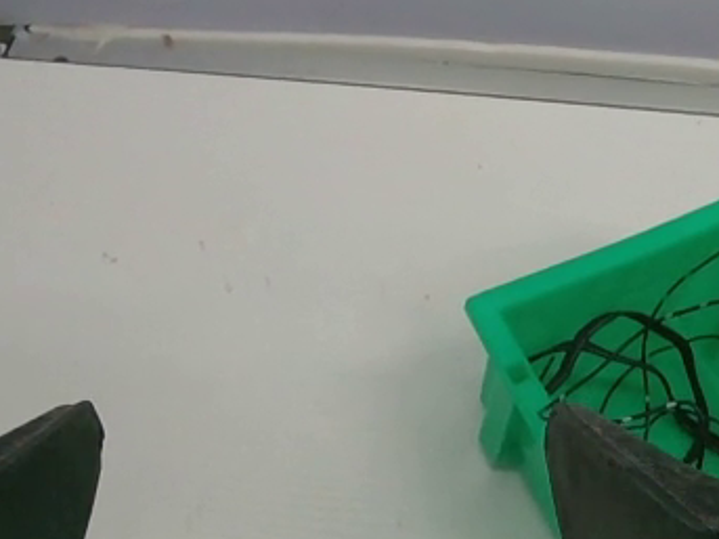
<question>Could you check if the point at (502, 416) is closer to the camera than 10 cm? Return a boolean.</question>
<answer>False</answer>
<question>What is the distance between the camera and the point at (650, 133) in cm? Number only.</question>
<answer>44.3</answer>
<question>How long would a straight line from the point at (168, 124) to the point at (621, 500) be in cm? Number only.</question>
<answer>39.7</answer>
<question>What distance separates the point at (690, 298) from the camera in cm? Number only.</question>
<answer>33.8</answer>
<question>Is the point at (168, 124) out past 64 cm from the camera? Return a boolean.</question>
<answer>False</answer>
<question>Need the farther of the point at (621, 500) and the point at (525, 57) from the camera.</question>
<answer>point at (525, 57)</answer>
